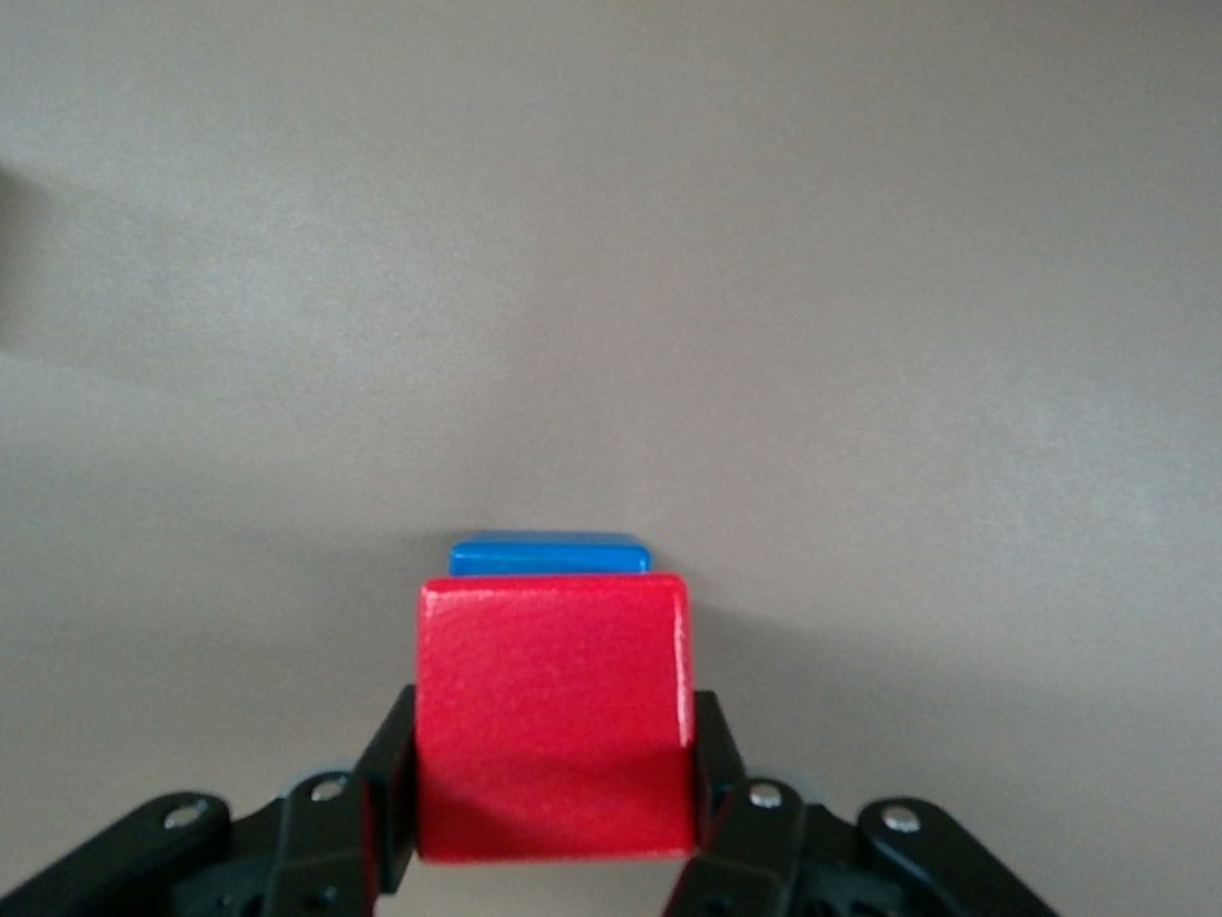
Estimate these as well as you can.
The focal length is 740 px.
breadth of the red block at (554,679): 2 inches
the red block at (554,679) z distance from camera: 6 inches
